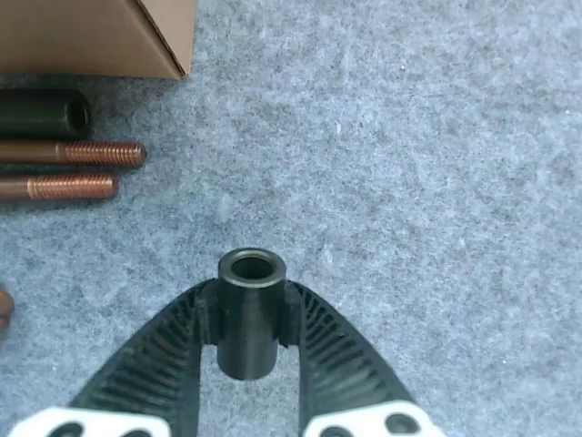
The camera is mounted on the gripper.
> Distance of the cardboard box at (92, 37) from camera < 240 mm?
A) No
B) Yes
B)
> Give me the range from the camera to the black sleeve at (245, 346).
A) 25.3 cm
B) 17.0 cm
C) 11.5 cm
C)
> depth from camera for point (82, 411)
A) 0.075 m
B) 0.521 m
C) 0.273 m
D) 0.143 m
A)
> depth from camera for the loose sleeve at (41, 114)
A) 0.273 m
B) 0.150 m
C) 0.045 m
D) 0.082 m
B)
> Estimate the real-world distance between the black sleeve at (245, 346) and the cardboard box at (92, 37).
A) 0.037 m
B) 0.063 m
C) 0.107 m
C)
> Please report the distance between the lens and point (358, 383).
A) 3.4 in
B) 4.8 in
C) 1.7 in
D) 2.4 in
A)
